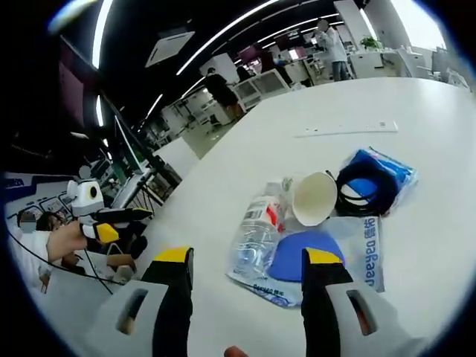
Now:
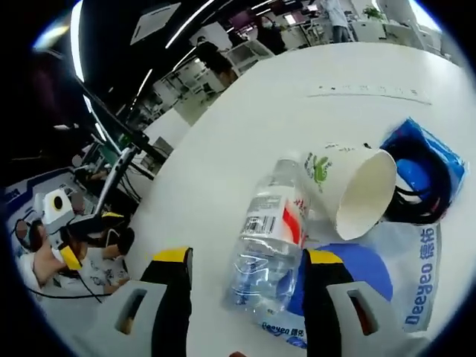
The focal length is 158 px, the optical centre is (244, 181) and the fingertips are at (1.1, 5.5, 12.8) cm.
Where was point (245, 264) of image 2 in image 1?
[242, 245]
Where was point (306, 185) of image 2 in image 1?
[282, 196]
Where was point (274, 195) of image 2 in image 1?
[262, 201]
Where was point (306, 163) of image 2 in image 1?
[282, 183]
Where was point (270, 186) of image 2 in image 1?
[261, 196]
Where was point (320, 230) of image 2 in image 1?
[292, 223]
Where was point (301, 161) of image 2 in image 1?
[281, 182]
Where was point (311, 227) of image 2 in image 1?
[287, 223]
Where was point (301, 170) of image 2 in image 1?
[280, 187]
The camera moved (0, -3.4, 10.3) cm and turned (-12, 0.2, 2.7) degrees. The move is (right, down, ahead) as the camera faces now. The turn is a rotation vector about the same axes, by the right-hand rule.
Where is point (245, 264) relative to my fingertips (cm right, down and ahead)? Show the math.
Match in image 1: (242, 245)
Lens distortion: small
Without the rotation = (242, 245) rotated by (12, -0.2, -2.7) degrees = (244, 209)
Parallax in y = 209 − 264 = -55 px
Pixels from centre = 209 − 181 = 28 px
Depth = (focal length × move down − pixels from centre × move ahead) / parallax = (158 × (-3.4) − 28 × 10.3) / (-55) = (-537.2 − 288.4) / (-55) = -825.6 / (-55) = 15.0 cm
Right of the camera ≈ 0.0 cm
Down from the camera ≈ 8.7 cm
Offset = (right, down, depth) − fingertips = (0.0, 8.7, 15.0) − (1.1, 5.5, 12.8) = (-1.1, 3.2, 2.2) cm
Between the fingers? no
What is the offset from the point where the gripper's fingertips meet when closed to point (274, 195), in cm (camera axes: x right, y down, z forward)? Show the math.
Match in image 1: (262, 201)
Lens distortion: small
Without the rotation = (262, 201) rotated by (12, -0.2, -2.7) degrees = (262, 167)
Parallax in y = 167 − 195 = -28 px
Pixels from centre = 167 − 181 = -14 px
Depth = (focal length × move down − pixels from centre × move ahead) / parallax = (158 × (-3.4) − (-14) × 10.3) / (-28) = (-537.2 − (-144.2)) / (-28) = -393 / (-28) = 14.0 cm
Right of the camera = (x − centre x) × depth / focal length = (274 − 244) × 14.0 / 158 = 2.7 cm
Down from the camera = (y − centre y) × depth / focal length = (195 − 181) × 14.0 / 158 = 1.2 cm
Offset = (right, down, depth) − fingertips = (2.7, 1.2, 14.0) − (1.1, 5.5, 12.8) = (1.6, -4.3, 1.2) cm
Between the fingers? no
